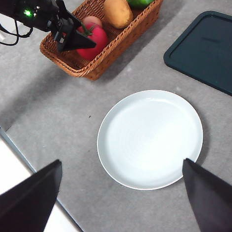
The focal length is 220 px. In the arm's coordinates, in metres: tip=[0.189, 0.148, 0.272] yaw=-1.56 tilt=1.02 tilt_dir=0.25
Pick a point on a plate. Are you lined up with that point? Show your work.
Plate: pixel (150, 138)
Where the gripper would land if lowered straight down: (183, 227)
Gap right in the image ≈ -0.033 m
Gap up in the image ≈ 0.140 m
Image right, in the arm's axes = (cos(yaw), sin(yaw)) = (cos(-1.56), sin(-1.56)) = (0.011, -1.000)
Image up, in the arm's axes = (-sin(yaw), cos(yaw)) = (1.000, 0.011)
Move = gap right · image right + gap up · image up = -0.033 · (0.011, -1.000) + 0.140 · (1.000, 0.011) = (0.140, 0.035) m
Goal = tip + move = (0.189, 0.148) + (0.140, 0.035) = (0.329, 0.183) m
Length of the move = √(0.140² + 0.035²) = 0.144 m
Lined up (within 0.02 m)? 0.144 ≥ 0.02, so no
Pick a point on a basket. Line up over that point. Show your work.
Basket: pixel (103, 47)
Where the gripper would land if lowered straight down: (183, 227)
Gap right in the image ≈ -0.110 m
Gap up in the image ≈ 0.350 m
Image right, in the arm's axes = (cos(yaw), sin(yaw)) = (cos(-1.56), sin(-1.56)) = (0.011, -1.000)
Image up, in the arm's axes = (-sin(yaw), cos(yaw)) = (1.000, 0.011)
Move = gap right · image right + gap up · image up = -0.110 · (0.011, -1.000) + 0.350 · (1.000, 0.011) = (0.349, 0.114) m
Goal = tip + move = (0.189, 0.148) + (0.349, 0.114) = (0.538, 0.262) m
Length of the move = √(0.349² + 0.114²) = 0.367 m
Already lined up (within 0.02 m)? 0.367 ≥ 0.02, so no
